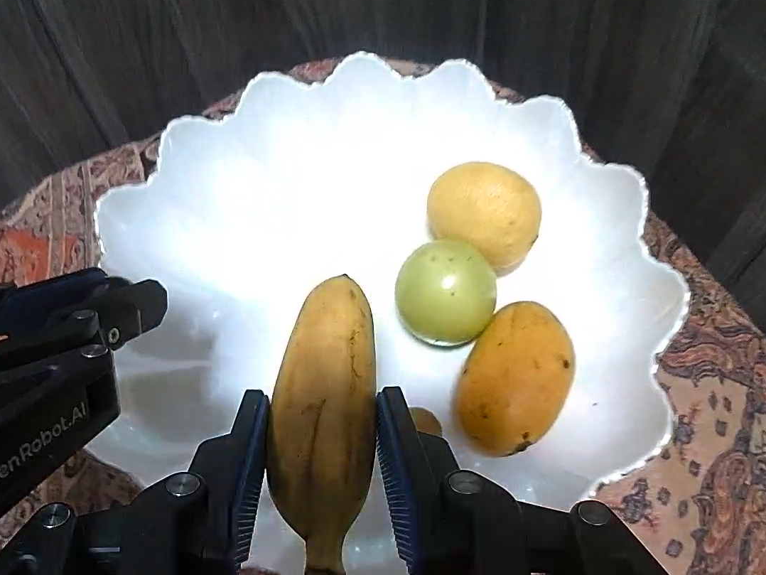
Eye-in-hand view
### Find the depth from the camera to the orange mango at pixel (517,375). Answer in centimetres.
15.9 cm.

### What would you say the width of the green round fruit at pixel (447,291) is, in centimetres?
4.7 cm.

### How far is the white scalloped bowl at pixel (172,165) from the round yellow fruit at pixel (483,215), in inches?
6.8 in.

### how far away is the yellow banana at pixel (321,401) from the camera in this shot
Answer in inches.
4.3 in.

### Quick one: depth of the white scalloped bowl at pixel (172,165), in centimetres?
23.8 cm.

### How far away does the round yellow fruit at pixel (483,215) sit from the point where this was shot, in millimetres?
194 mm.

